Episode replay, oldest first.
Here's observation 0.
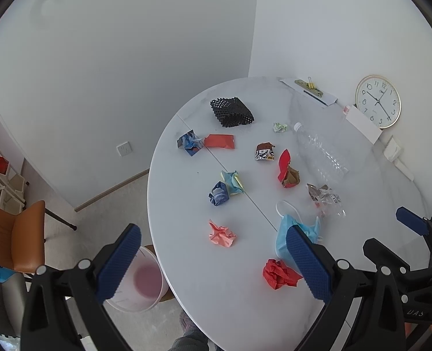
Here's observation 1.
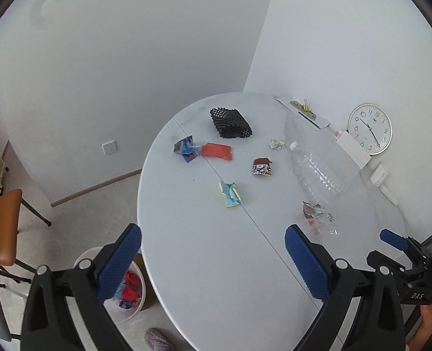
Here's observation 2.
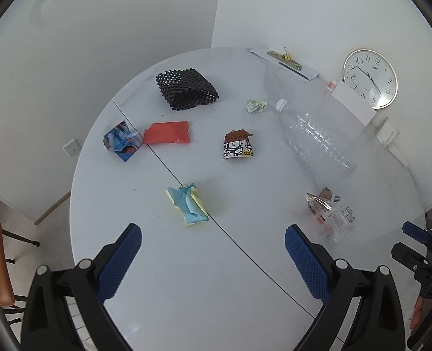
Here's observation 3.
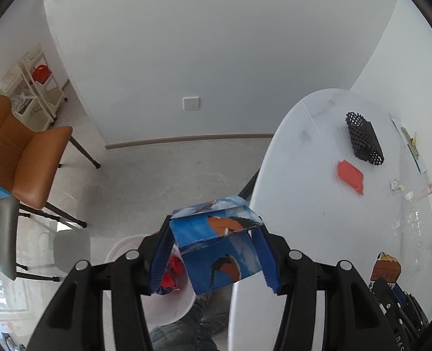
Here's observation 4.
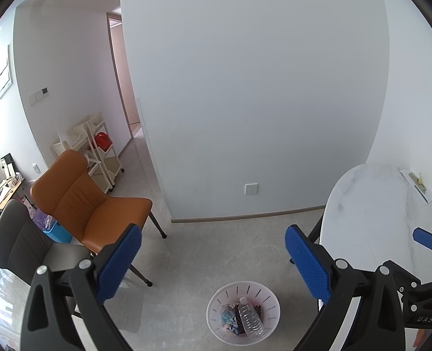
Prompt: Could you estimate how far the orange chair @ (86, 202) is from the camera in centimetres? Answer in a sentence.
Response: I'd estimate 92.1 centimetres.

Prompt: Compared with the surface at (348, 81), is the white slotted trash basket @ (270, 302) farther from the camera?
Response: No

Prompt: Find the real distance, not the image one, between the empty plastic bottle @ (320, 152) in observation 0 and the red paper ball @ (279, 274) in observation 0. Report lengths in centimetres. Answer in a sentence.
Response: I'd say 37.9 centimetres.

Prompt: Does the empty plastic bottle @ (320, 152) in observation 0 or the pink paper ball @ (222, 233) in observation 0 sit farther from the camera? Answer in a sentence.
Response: That's the empty plastic bottle.

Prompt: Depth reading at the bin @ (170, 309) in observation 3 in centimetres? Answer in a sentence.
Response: I'd say 40.3 centimetres.

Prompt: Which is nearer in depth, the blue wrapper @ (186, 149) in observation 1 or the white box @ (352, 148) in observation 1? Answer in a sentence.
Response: That's the blue wrapper.

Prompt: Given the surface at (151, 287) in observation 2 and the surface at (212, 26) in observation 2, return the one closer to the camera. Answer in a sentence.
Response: I'd say the surface at (151, 287) in observation 2.

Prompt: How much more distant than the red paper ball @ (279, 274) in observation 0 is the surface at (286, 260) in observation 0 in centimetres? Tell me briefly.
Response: 6.3 centimetres more distance.

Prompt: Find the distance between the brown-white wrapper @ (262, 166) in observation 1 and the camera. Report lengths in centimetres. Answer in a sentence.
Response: The brown-white wrapper @ (262, 166) in observation 1 sits about 46.7 centimetres away.

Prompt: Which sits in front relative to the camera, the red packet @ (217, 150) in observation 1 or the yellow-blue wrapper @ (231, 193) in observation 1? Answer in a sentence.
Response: Pretty sure it's the yellow-blue wrapper.

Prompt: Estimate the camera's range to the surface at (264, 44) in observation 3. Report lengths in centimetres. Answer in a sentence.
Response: It's roughly 62.0 centimetres from the lens.

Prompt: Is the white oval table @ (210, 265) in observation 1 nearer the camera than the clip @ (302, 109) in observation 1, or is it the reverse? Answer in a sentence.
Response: Pretty sure it's the white oval table.

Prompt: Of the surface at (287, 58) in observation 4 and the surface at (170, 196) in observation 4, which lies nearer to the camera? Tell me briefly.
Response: Looks like the surface at (287, 58) in observation 4.

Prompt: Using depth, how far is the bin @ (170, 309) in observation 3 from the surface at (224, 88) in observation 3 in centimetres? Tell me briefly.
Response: Just about 98.0 centimetres.

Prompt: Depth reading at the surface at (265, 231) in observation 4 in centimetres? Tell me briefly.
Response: 131.5 centimetres or so.

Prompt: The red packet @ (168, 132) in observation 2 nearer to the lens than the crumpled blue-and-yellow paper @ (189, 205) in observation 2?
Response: No

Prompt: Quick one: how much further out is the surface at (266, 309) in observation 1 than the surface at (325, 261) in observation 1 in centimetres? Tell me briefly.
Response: 18.5 centimetres farther.

